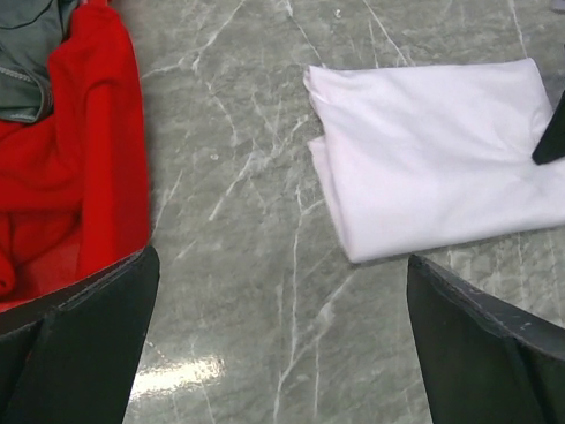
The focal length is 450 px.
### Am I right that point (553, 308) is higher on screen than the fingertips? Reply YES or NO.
NO.

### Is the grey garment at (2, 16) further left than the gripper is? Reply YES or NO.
YES.

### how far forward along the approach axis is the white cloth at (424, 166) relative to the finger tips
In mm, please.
Around 225 mm.

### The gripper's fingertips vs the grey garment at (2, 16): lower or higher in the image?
Lower.

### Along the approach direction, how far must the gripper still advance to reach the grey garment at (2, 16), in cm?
Around 27.6 cm.

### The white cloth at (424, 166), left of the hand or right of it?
Right.

